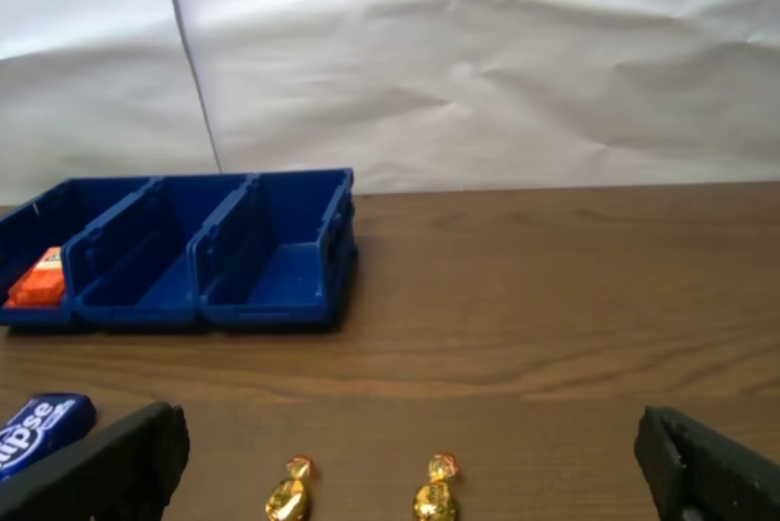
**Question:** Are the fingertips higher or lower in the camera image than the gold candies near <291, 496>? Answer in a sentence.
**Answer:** The fingertips are higher in the camera image.

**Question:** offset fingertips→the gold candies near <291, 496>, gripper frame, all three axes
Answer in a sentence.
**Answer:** It needs 7.0 centimeters left, 16.2 centimeters down and 9.4 centimeters forward.

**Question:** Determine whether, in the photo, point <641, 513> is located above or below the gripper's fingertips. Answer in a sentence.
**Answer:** Point <641, 513> appears below the gripper's fingertips in the photo.

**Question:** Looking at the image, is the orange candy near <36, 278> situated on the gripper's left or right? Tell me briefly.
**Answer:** Easy: left.

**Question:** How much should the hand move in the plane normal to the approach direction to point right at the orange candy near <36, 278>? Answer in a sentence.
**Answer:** The sideways and vertical offset from the gripper's axis to the orange candy near <36, 278> is 31.9 centimeters left and 12.9 centimeters down.

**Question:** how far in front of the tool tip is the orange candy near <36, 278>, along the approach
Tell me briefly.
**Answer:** About 26.2 centimeters along the axis.

